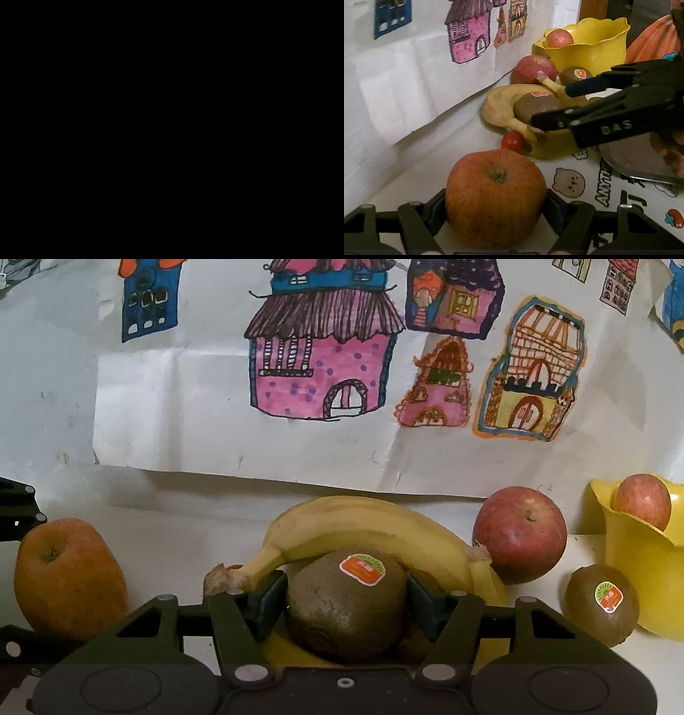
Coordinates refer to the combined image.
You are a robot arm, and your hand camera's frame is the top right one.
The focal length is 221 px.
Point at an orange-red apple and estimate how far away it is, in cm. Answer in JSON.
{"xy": [495, 198], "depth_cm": 11.1}
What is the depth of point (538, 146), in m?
0.212
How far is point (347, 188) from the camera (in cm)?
13.4
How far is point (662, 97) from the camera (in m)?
0.114
